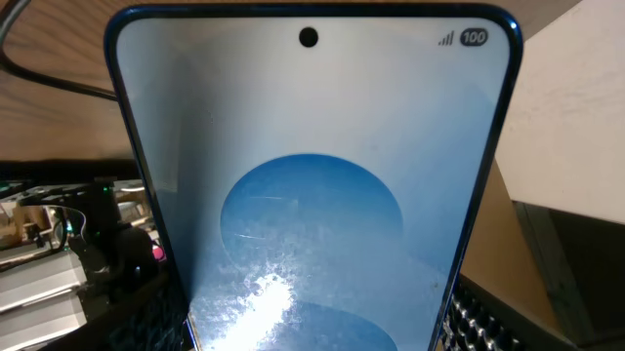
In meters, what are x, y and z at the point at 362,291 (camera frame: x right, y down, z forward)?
(0.013, 0.032, 0.088)

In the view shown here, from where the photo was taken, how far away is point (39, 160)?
0.359 metres

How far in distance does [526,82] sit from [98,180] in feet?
2.660

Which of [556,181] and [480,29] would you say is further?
[556,181]

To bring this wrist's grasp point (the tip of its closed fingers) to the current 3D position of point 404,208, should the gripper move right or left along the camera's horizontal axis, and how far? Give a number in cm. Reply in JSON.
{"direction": "right", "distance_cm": 2.2}

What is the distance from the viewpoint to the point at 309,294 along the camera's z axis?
9.0cm

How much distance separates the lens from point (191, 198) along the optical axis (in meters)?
0.077

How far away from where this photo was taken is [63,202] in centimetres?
42.0

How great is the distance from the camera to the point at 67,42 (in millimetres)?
183

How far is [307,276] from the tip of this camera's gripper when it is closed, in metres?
0.011

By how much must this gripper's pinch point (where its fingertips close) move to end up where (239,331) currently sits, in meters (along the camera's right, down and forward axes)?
(-0.023, 0.015, 0.003)

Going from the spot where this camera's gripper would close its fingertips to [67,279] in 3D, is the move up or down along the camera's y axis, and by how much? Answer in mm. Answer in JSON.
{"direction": "down", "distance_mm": 111}

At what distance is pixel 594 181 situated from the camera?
57.4 cm

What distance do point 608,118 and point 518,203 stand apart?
0.458 meters

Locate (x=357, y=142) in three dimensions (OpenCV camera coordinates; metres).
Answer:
(0.009, -0.007, 0.069)

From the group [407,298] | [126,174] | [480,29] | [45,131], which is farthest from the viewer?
[126,174]

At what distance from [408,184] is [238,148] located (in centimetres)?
3.9

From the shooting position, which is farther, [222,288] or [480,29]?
[222,288]

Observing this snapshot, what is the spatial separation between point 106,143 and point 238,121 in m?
0.395

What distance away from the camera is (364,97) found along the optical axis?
6.5 cm

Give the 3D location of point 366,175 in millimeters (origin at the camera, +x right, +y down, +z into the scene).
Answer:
(12, 0, 72)

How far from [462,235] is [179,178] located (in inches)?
2.77

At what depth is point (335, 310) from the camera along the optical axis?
0.093 m

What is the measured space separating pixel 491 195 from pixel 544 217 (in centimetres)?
16.2

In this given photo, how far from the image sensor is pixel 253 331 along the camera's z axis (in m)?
0.099

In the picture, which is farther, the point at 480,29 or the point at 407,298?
the point at 407,298

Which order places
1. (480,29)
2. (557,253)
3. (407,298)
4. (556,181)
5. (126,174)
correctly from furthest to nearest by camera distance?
(557,253), (556,181), (126,174), (407,298), (480,29)
